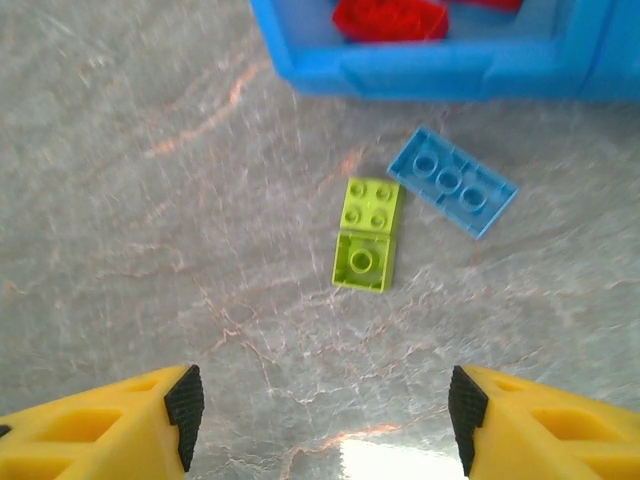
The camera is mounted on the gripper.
<question>pointing at the blue lego at <432, 167>: required horizontal and vertical move
Use a full sentence.</question>
<answer>Aligning the claw with the blue lego at <432, 167> in the end effector's frame takes 6.0 cm to the right and 1.2 cm up.</answer>
<question>How far off is the small lime green brick at <374, 200> from the hand's fingertips? Use a full sentence.</question>
<answer>The straight-line distance between the gripper tips and the small lime green brick at <374, 200> is 15.1 cm.</answer>
<question>By how much should the gripper move forward to bring its tips level with the blue lego at <432, 167>? Use a full sentence.</question>
<answer>Depth-wise, along the approach, the blue lego at <432, 167> lies in front of the fingers by 14.4 cm.</answer>
